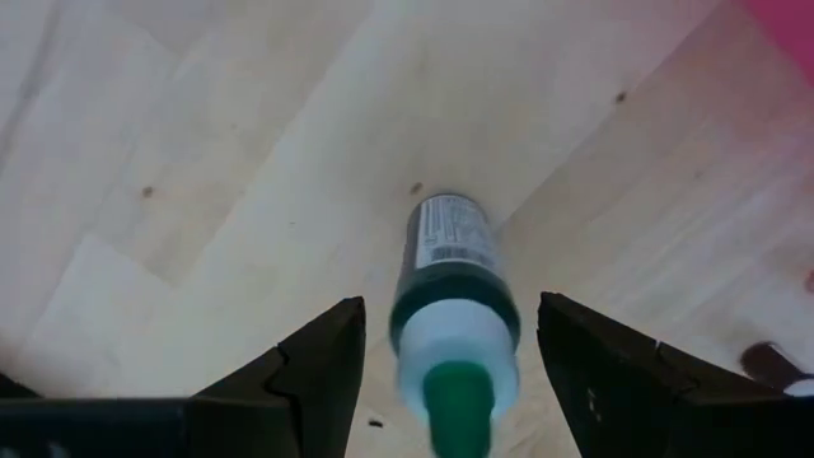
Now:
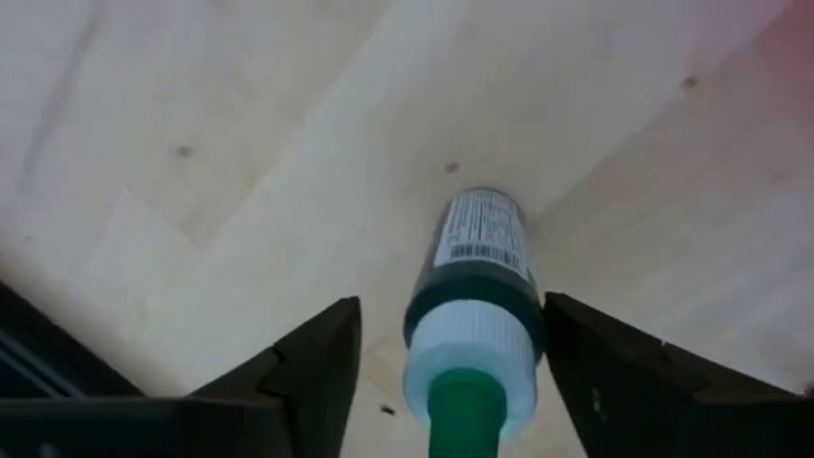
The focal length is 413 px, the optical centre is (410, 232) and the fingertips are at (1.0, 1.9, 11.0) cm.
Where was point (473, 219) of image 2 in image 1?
[447, 222]
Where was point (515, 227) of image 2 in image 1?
[485, 230]
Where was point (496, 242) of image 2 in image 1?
[471, 244]
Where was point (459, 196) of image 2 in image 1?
[428, 201]
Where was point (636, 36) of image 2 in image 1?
[571, 59]
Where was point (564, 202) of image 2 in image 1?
[524, 207]
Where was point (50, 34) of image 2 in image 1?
out of view
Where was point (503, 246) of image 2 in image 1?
[477, 248]
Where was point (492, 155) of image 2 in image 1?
[453, 170]
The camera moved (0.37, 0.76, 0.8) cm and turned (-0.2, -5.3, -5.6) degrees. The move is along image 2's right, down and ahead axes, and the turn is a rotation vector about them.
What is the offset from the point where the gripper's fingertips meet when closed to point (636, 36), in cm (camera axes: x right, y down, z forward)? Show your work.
Match in image 1: (571, 59)
Lens distortion: small
Corrected for the turn = (571, 59) rotated by (0.2, 5.3, 5.6) degrees = (634, 69)
Shift in y = 69 - 36 = 33 px
Pixels from centre = 69 - 232 = -163 px
Depth = (focal length * move down - pixels from centre * move ahead) / shift = (413 * 0.76 - (-163) * 0.8) / 33 = (313.88 - (-130.4)) / 33 = 444.28 / 33 = 13.5 cm
Right of the camera = (x - centre x) * depth / focal length = (636 - 410) * 13.5 / 413 = 7.4 cm
Down from the camera = (y - centre y) * depth / focal length = (36 - 232) * 13.5 / 413 = -6.4 cm
From the fingertips = (right, down, depth) - fingertips = (7.4, -6.4, 13.5) - (1.0, 1.9, 11.0) = (6.4, -8.3, 2.5) cm
Would the fingertips close on that exact spot? no
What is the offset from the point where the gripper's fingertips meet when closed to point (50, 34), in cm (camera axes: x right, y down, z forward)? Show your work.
Match in image 1: out of view, so can't triangulate
Estimated depth ≈ 17.8 cm
Right of the camera ≈ -15.7 cm
Down from the camera ≈ -8.6 cm
From the fingertips = (right, down, depth) - fingertips = (-15.7, -8.6, 17.8) - (1.0, 1.9, 11.0) = (-16.7, -10.5, 6.8) cm
Would the fingertips close on that exact spot? no
